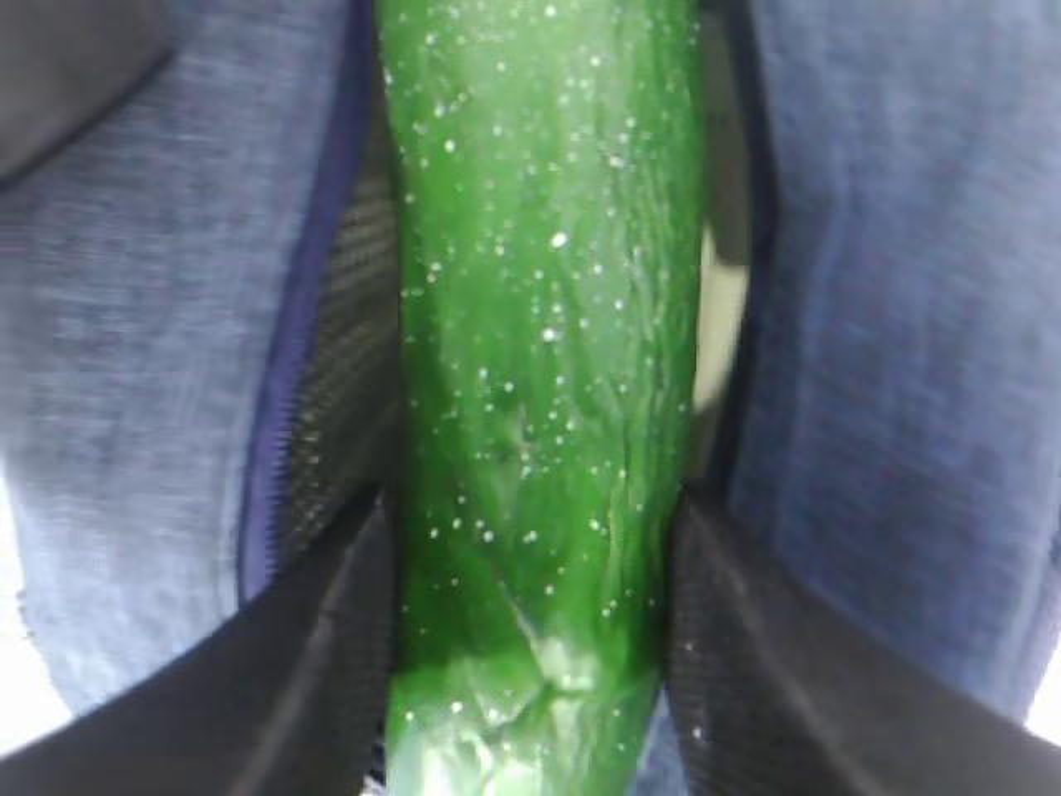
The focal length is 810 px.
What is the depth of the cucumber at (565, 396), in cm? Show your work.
Actual size: about 3.4 cm
Edge pixels: (406, 399), (689, 395)
Size in pixels = sqrt((689 - 406)^2 + (399 - 395)^2) = 283 px
Distance = focal length * actual size / size in pixels = 810 * 3.4 / 283 = 9.7 cm
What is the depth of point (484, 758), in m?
0.097
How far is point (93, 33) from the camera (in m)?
0.101
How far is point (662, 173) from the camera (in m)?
0.094
